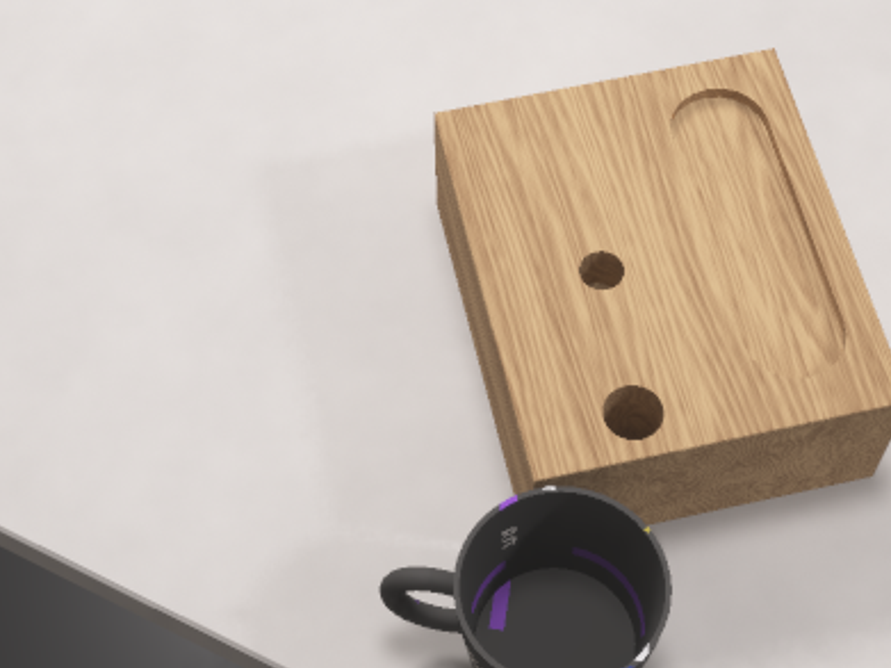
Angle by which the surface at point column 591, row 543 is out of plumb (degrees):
6
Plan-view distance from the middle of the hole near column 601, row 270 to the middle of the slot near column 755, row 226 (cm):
7.1
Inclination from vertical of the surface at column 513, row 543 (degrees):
6
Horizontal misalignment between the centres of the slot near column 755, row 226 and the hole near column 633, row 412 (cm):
10.6
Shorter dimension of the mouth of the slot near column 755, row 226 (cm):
4.4
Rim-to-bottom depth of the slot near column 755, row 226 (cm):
0.6
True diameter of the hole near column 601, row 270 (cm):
1.9
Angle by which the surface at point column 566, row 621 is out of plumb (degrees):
90
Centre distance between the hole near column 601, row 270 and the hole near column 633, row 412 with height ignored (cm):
6.9
